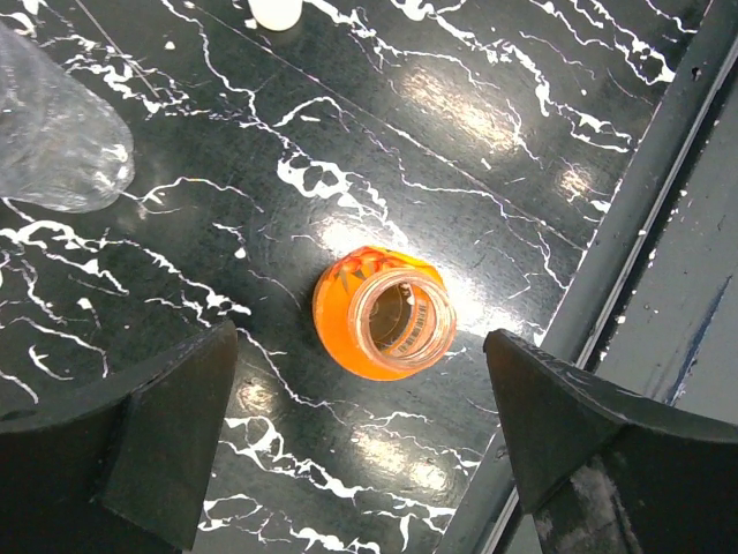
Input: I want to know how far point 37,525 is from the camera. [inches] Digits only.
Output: 2.6
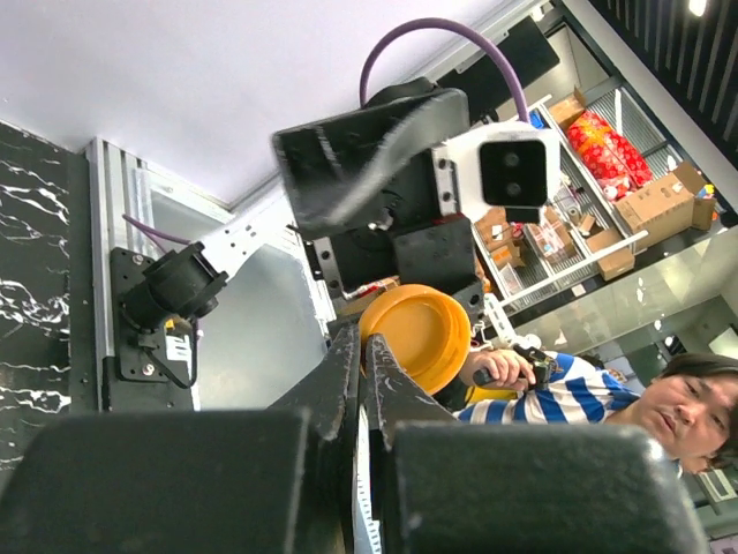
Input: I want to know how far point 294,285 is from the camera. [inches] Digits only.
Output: 40.4
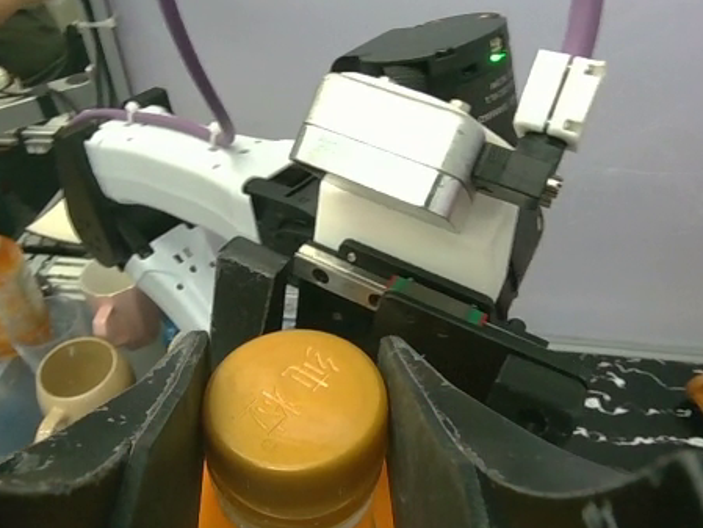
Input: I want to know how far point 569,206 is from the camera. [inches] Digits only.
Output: 27.5
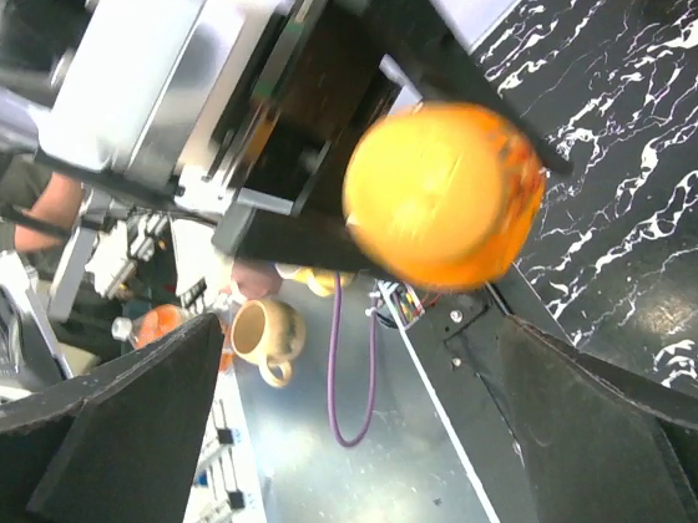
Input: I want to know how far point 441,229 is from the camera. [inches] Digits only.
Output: 4.4
